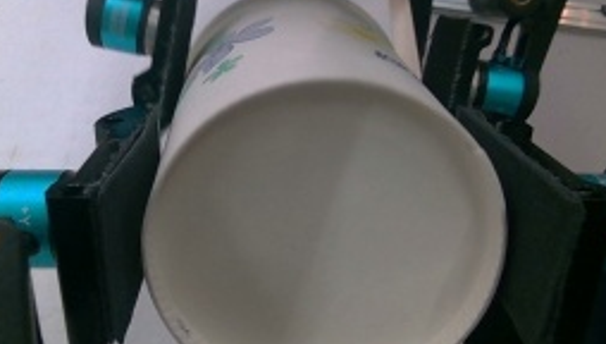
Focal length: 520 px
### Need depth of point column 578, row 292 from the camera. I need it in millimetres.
The camera is separated from point column 578, row 292 by 76 mm.

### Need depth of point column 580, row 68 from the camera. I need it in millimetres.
The camera is separated from point column 580, row 68 by 1087 mm.

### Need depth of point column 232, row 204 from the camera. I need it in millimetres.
The camera is separated from point column 232, row 204 by 76 mm.

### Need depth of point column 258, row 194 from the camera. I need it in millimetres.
The camera is separated from point column 258, row 194 by 76 mm.

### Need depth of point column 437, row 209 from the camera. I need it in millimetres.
The camera is separated from point column 437, row 209 by 78 mm.

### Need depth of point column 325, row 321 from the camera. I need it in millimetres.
The camera is separated from point column 325, row 321 by 83 mm.

